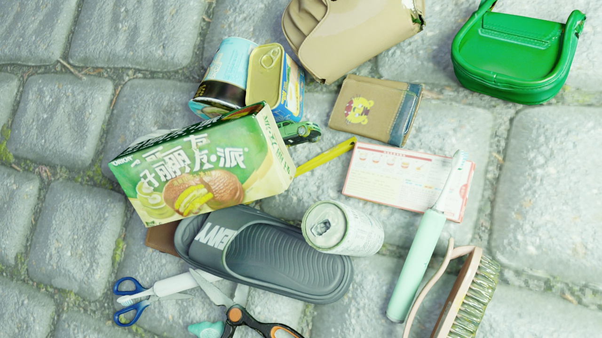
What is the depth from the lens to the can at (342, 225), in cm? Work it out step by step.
Opposite edges: (301, 223), (384, 233)
Actual span across the line of sight: about 10.0 cm
Span in pixels = sqrt((384 - 301)^2 + (233 - 223)^2) = 84 px
Focal length: about 430 px
Depth = focal length * actual span / span in pixels = 430 * 10.0 / 84 = 51.2 cm
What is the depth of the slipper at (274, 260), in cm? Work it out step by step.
Opposite edges: (178, 224), (351, 281)
Actual span across the line of sight: about 24.9 cm
Span in pixels = sqrt((351 - 178)^2 + (281 - 224)^2) = 182 px
Depth = focal length * actual span / span in pixels = 430 * 24.9 / 182 = 58.8 cm
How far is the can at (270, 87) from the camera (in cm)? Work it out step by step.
Opposite edges: (276, 43), (276, 121)
Actual span across the line of sight: about 11.8 cm
Span in pixels = 121 - 43 = 78 px
Depth = focal length * actual span / span in pixels = 430 * 11.8 / 78 = 65.1 cm
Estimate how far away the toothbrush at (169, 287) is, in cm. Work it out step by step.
Opposite edges: (117, 301), (210, 273)
Actual span across the line of sight: about 15.5 cm
Span in pixels = sqrt((210 - 117)^2 + (301 - 273)^2) = 97 px
Depth = focal length * actual span / span in pixels = 430 * 15.5 / 97 = 68.7 cm
